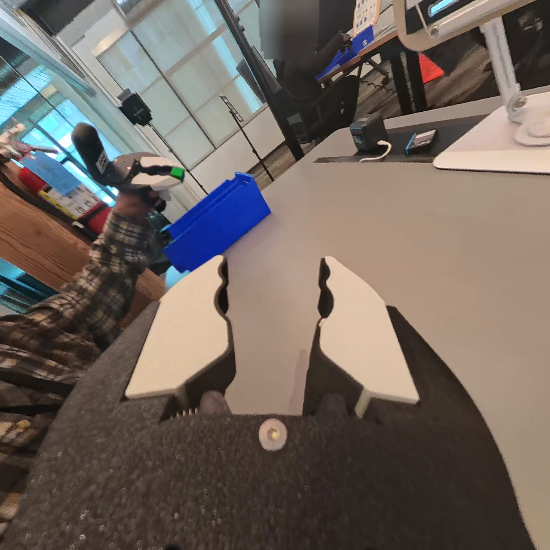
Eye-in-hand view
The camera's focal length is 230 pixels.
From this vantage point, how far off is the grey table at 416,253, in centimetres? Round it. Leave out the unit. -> 27
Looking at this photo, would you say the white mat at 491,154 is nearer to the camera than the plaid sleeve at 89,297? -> Yes.
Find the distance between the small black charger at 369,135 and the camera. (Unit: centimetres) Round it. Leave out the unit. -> 50
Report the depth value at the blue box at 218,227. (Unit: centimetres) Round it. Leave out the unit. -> 57
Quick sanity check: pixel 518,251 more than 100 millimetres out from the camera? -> Yes.
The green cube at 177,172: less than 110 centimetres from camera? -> Yes.
